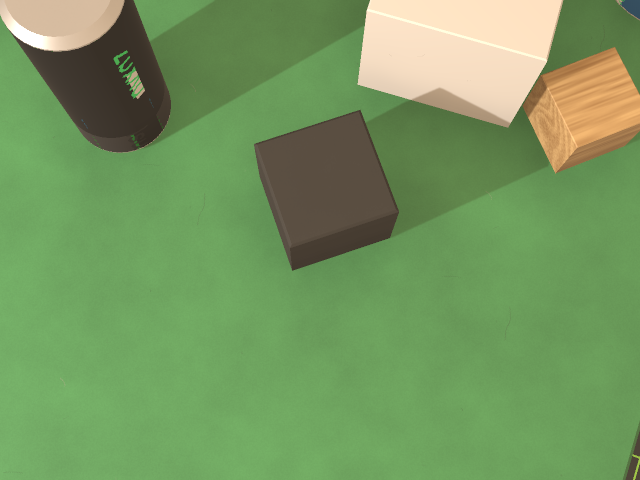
Q1. How much farther into the scene does the block at column 326, row 189 lie than point column 77, row 3? Use m.
A1. roughly 0.065 m

Q2. Which one is deeper in the image, point column 0, row 32 or the can at column 95, row 67?
A2. point column 0, row 32

Q3. What's the z-distance of point column 541, row 22 from the camera? Use m.
A3. roughly 0.420 m

Q4. How far back from the lens is point column 406, row 422? Use m.
A4. roughly 0.461 m

Q5. Estimate how far from the lens point column 70, row 450 is. Use m.
A5. roughly 0.457 m

